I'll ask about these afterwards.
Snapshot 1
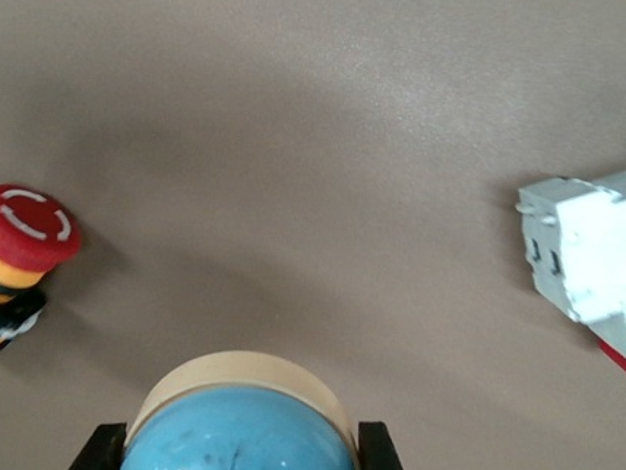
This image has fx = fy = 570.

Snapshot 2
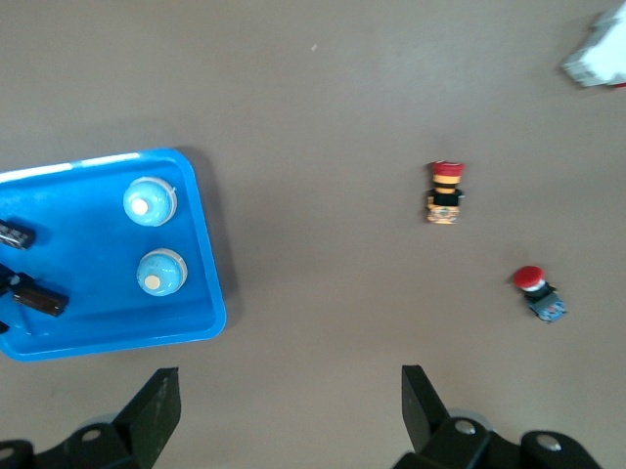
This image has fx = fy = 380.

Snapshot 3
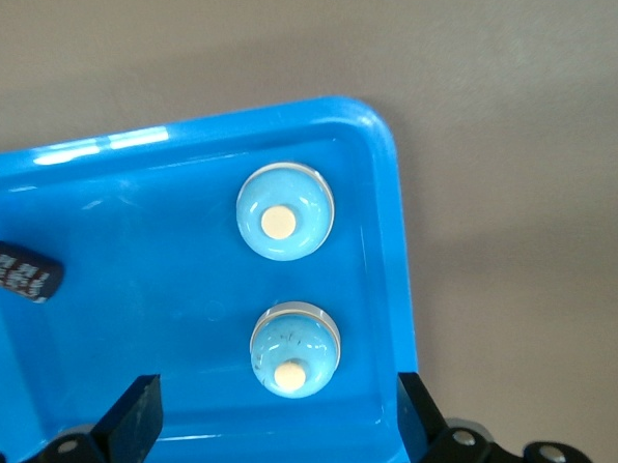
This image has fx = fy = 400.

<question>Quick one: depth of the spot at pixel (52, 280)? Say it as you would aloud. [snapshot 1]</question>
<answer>Twenty-two centimetres</answer>
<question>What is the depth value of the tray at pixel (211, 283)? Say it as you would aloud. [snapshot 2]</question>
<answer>Fifty centimetres</answer>
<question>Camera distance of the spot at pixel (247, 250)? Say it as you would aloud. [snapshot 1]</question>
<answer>Twenty-two centimetres</answer>
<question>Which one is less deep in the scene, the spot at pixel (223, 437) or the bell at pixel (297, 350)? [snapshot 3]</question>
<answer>The bell at pixel (297, 350)</answer>
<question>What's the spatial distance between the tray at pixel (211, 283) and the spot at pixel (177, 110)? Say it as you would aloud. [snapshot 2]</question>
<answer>Twenty-three centimetres</answer>
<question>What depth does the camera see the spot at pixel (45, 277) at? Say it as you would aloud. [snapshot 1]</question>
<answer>Twenty-two centimetres</answer>
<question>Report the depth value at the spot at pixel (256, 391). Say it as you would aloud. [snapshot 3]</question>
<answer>Thirty-one centimetres</answer>
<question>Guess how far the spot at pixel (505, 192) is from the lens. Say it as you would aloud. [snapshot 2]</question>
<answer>Fifty centimetres</answer>
